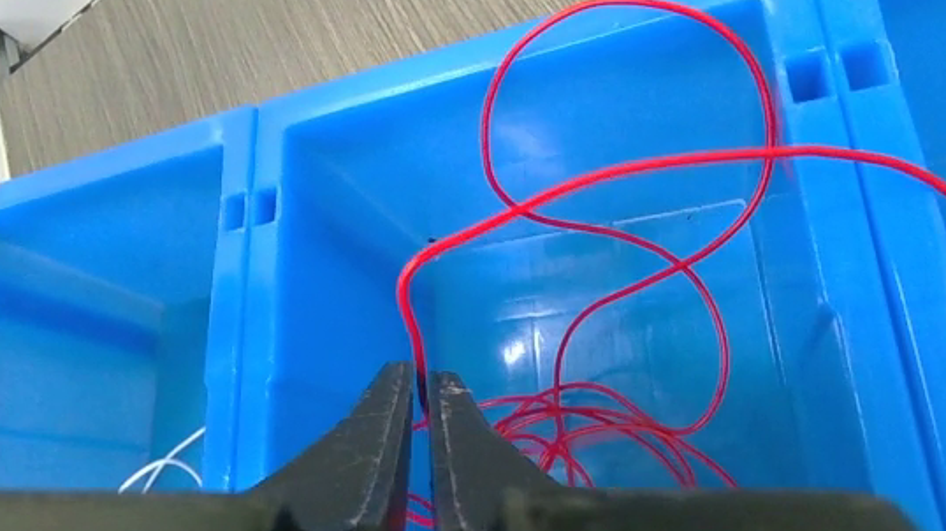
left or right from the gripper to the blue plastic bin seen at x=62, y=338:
Left.
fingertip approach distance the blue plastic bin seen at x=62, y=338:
95 mm.
